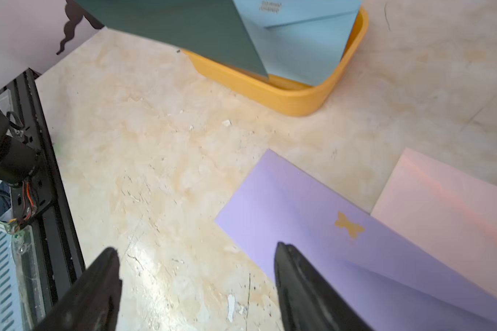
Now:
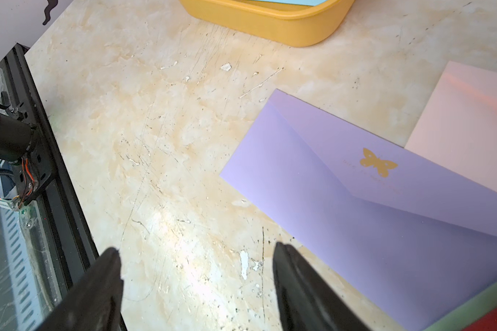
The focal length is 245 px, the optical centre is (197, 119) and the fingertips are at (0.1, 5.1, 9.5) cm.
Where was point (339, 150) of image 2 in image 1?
[318, 211]
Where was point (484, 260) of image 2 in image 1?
[427, 320]
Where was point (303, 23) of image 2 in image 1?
[295, 100]
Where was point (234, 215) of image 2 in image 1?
[225, 260]
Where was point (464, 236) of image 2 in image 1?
[413, 298]
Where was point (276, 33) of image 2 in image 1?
[272, 103]
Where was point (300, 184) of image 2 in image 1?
[284, 236]
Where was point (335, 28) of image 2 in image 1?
[319, 104]
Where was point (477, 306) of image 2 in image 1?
out of view
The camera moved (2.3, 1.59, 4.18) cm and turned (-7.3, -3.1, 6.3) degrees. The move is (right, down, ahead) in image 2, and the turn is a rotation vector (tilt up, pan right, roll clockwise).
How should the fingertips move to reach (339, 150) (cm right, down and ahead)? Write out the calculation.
In image 1: (318, 211)
Lens distortion: small, but non-square pixels can throw off triangulation
Depth: about 22.7 cm
Right of the camera: about 13.2 cm
Down from the camera: about 2.7 cm
From the fingertips = (right, down, depth) - fingertips = (13.2, 2.7, 22.7) - (0.1, 5.1, 9.5) = (13.1, -2.4, 13.2) cm
Would closing now pinch that exact spot? no
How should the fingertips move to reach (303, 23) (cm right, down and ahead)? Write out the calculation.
In image 1: (295, 100)
Lens distortion: small, but non-square pixels can throw off triangulation
Depth: about 23.6 cm
Right of the camera: about 10.2 cm
Down from the camera: about -8.6 cm
From the fingertips = (right, down, depth) - fingertips = (10.2, -8.6, 23.6) - (0.1, 5.1, 9.5) = (10.1, -13.7, 14.1) cm
Would closing now pinch that exact spot? no
